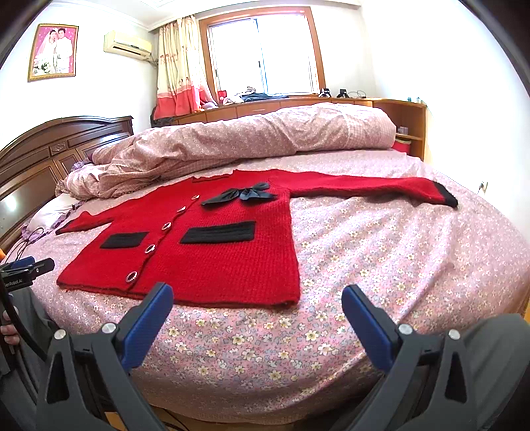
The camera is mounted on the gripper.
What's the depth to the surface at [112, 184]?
0.652 meters
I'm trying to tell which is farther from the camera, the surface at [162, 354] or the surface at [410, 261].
The surface at [410, 261]
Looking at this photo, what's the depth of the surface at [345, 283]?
0.193 meters
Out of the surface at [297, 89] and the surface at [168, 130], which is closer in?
The surface at [168, 130]
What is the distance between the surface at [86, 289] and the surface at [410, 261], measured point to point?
0.461 meters
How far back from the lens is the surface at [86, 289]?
0.226 meters
